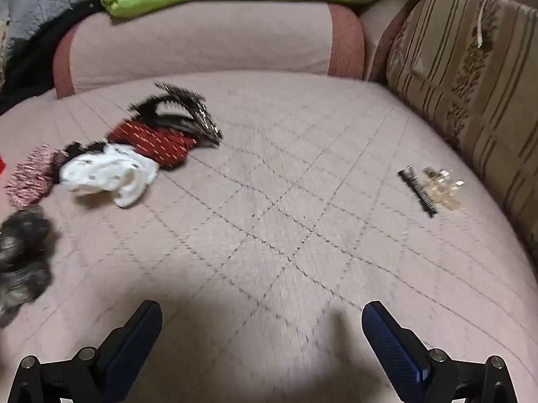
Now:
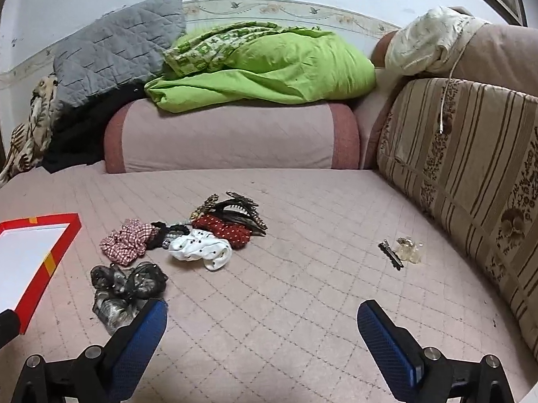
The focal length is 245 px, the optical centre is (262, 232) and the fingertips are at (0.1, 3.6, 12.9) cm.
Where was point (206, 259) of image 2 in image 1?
[109, 191]
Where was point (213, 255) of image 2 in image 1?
[116, 183]
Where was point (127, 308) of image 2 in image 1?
out of view
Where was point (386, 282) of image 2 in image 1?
[416, 237]
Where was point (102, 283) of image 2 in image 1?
out of view
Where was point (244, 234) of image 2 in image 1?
[179, 145]
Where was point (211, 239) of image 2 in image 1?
[114, 157]
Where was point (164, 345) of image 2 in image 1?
[38, 343]
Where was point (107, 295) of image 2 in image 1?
out of view
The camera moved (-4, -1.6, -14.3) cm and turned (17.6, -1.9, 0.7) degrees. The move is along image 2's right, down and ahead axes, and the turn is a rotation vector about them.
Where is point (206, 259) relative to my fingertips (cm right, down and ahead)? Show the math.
Match in image 1: (109, 191)
Lens distortion: too large to triangulate
Estimated depth ~ 31.8 cm
Right of the camera ~ -7.4 cm
Down from the camera ~ 3.7 cm
From the fingertips = (right, down, depth) - fingertips = (-7.4, 3.7, 31.8) - (0.1, 3.6, 12.9) = (-7.5, 0.1, 18.9) cm
Would closing now pinch that exact spot? no
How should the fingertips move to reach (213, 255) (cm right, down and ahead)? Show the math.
Match in image 1: (116, 183)
Lens distortion: too large to triangulate
Estimated depth ~ 30.3 cm
Right of the camera ~ -6.1 cm
Down from the camera ~ 3.0 cm
From the fingertips = (right, down, depth) - fingertips = (-6.1, 3.0, 30.3) - (0.1, 3.6, 12.9) = (-6.2, -0.6, 17.4) cm
Would closing now pinch that exact spot? no
